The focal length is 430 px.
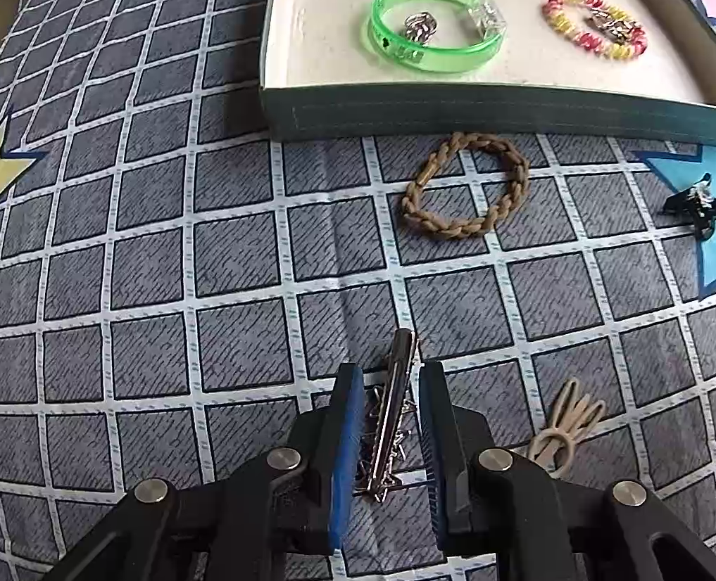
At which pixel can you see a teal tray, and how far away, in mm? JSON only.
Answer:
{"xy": [493, 113], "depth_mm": 177}

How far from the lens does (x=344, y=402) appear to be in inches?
3.79

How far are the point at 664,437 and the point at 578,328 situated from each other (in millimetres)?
65

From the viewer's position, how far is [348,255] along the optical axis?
174 mm

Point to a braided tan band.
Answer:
(465, 187)

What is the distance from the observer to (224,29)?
22.5 cm

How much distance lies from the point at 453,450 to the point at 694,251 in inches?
7.15

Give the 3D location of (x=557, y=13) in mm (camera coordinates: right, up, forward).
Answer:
(121, 172, 208)

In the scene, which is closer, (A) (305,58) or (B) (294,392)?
(B) (294,392)

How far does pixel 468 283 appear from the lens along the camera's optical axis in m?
0.169

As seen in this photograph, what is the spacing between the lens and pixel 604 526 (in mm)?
60

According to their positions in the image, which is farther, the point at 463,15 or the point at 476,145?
the point at 463,15

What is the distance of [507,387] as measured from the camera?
0.156 m

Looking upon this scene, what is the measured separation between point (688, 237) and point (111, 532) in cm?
24.8

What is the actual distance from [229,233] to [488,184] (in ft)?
0.379

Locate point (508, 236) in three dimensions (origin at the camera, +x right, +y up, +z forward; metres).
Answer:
(0.064, 0.022, 0.175)

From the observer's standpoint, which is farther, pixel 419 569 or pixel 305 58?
pixel 305 58

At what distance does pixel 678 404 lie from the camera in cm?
14.8

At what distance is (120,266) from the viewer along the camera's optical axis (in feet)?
0.580

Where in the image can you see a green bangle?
(429, 55)

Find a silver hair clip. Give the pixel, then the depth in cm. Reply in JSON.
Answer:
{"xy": [393, 416], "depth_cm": 15.2}

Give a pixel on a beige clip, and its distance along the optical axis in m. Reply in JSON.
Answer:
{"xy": [567, 418], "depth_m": 0.148}
